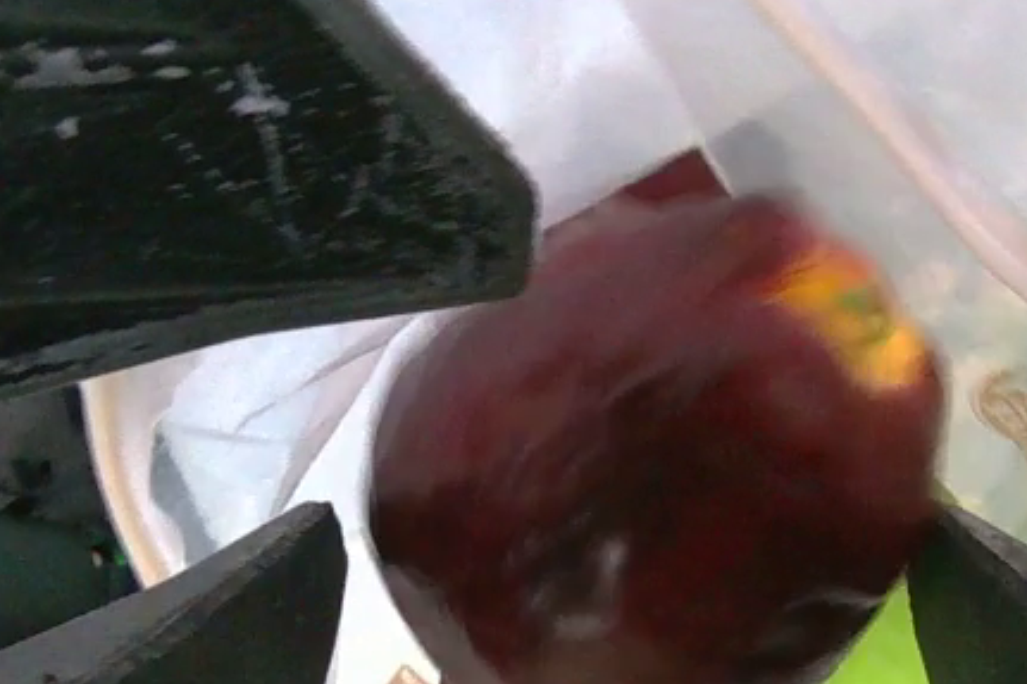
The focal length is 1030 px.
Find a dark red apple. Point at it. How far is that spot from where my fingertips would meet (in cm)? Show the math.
Where the fingertips would meet: at (623, 525), depth ≈ 14.9 cm
Dark red apple: at (651, 504), depth ≈ 11.9 cm
Forward = object depth − fingertip depth = 11.9 − 14.9 = -3.0 cm
Right of the fingertips ≈ 0.3 cm
Down from the fingertips ≈ -0.6 cm
Straight-line distance = √(forward² + right² + down²) = √((-3.0)² + 0.3² + (-0.6)²) = 3.1 cm
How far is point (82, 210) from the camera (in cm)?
7.8
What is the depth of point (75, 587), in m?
0.340
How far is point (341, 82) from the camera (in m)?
0.086
